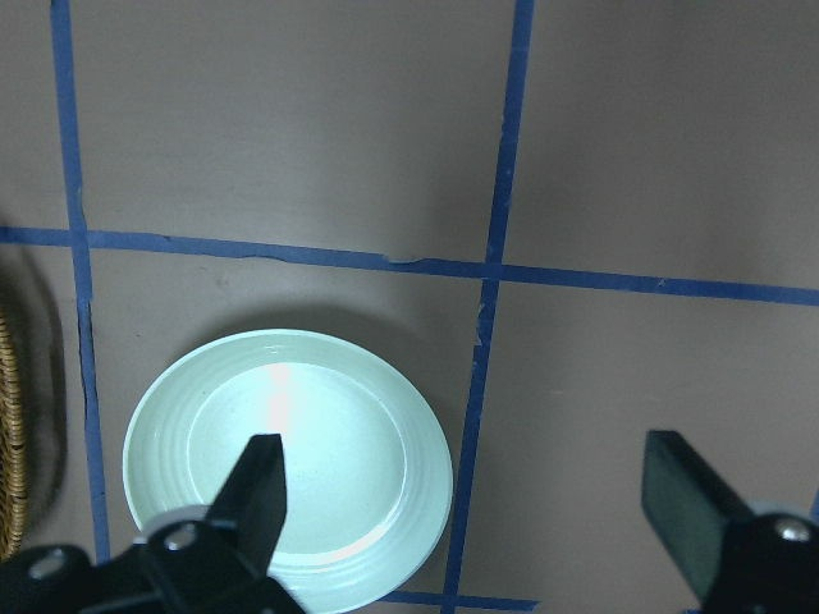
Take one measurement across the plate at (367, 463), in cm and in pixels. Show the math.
Physical span ≈ 19.1 cm
Edges: (150, 388), (440, 532)
Span in pixels = √((440 − 150)² + (532 − 388)²) = 324 px
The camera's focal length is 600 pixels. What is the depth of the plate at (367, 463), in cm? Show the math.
Depth = focal length × physical span ÷ span in pixels = 600 × 19.1 ÷ 324 = 35.4 cm
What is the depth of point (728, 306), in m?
0.355
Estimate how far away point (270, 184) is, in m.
0.333
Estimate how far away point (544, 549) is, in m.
0.403
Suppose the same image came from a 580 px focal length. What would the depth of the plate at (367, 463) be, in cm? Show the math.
Depth = focal length × physical span ÷ span in pixels = 580 × 19.1 ÷ 324 = 34.2 cm
